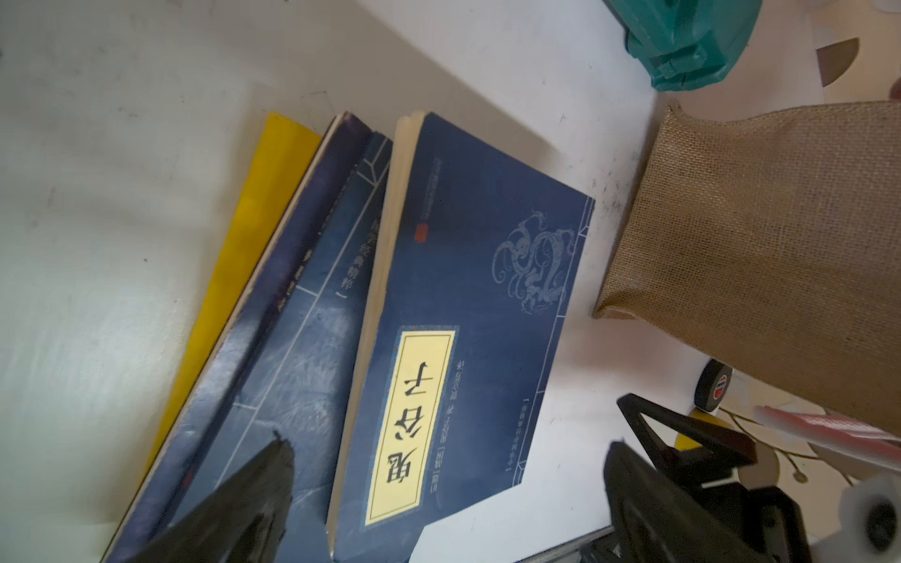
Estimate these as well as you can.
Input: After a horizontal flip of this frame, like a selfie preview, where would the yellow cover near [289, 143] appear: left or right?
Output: Right.
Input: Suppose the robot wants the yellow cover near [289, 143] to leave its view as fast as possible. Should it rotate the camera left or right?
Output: Right.
